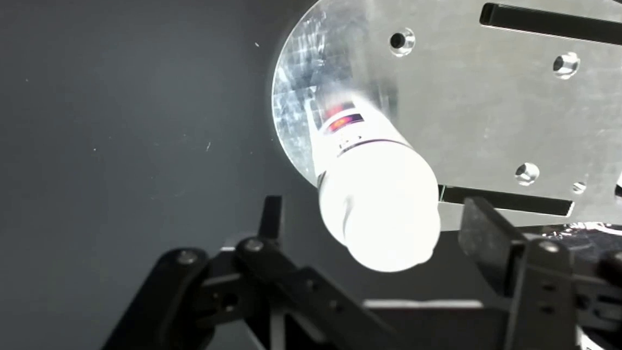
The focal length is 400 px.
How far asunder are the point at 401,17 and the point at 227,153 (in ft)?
0.459

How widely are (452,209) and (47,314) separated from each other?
1.055 ft

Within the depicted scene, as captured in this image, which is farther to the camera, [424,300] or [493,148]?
[424,300]

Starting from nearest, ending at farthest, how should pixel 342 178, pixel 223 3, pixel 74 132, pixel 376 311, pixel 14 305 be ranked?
pixel 376 311
pixel 342 178
pixel 223 3
pixel 74 132
pixel 14 305

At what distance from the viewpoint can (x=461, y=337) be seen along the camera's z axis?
88 millimetres

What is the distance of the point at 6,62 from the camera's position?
24.7 cm

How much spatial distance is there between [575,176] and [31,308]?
0.413 m

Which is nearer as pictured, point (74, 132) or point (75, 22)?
point (75, 22)

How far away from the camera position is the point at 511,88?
24.4 cm

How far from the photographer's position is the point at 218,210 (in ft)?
0.946

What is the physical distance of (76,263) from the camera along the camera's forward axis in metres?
0.301

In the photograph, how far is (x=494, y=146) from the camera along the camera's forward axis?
0.846ft

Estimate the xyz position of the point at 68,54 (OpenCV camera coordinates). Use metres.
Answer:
(-0.151, -0.076, 0.246)

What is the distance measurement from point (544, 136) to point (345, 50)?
0.455 ft

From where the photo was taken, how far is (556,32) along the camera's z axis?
23.3 cm

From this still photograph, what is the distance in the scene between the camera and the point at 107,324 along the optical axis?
12.71 inches

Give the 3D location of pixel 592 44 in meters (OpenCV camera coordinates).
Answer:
(0.164, -0.076, 0.236)
